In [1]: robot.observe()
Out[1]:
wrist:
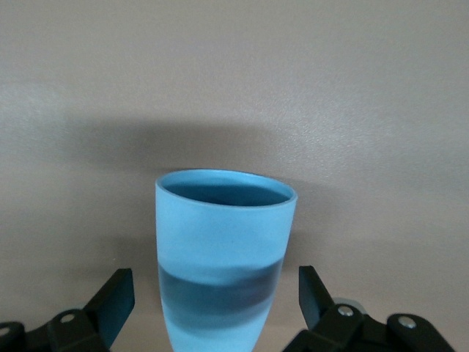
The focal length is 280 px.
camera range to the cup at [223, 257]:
5 inches.
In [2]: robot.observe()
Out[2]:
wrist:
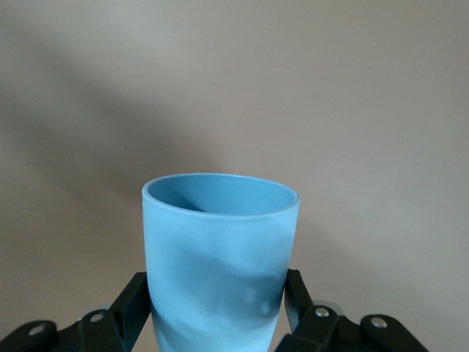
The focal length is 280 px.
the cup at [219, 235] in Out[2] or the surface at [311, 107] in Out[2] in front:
The cup at [219, 235] in Out[2].
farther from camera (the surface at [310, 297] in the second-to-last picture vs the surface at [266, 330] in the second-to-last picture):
The surface at [266, 330] in the second-to-last picture.
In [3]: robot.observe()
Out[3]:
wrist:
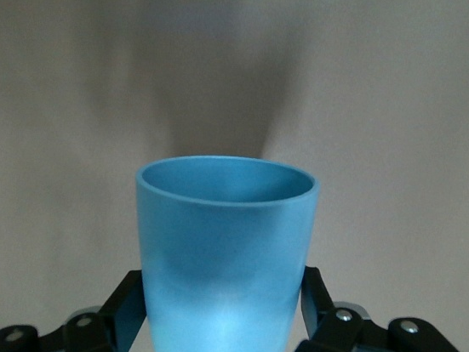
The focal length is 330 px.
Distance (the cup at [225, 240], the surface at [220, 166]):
3 inches.
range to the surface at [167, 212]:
5 inches.
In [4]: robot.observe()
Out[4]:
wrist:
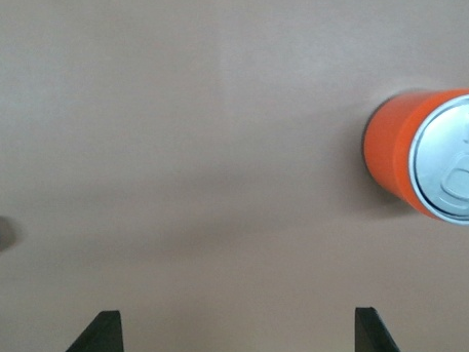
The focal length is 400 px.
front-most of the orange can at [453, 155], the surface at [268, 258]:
The orange can at [453, 155].
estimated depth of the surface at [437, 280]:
28 inches.
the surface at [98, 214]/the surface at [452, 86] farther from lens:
The surface at [98, 214].
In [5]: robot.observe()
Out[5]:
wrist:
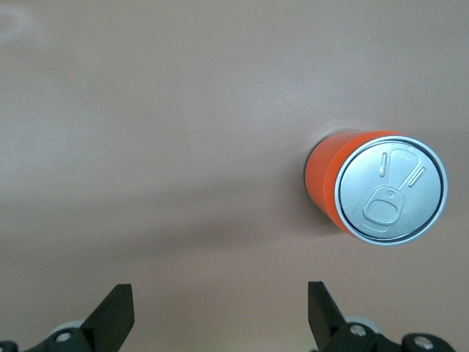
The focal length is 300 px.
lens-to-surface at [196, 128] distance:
26 inches.
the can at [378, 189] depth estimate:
17 inches.
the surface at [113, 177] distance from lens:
27 inches.
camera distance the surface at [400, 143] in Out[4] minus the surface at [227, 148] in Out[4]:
-8 inches.
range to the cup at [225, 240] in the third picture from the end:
5 inches.
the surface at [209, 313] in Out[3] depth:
5 inches.
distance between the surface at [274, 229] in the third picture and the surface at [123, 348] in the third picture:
3 inches.
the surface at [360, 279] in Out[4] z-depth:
29 inches.
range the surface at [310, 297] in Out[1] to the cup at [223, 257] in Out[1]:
2 inches.
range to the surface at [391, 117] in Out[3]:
9 inches.
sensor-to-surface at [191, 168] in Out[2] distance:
14 inches.
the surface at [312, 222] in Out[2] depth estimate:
14 inches.
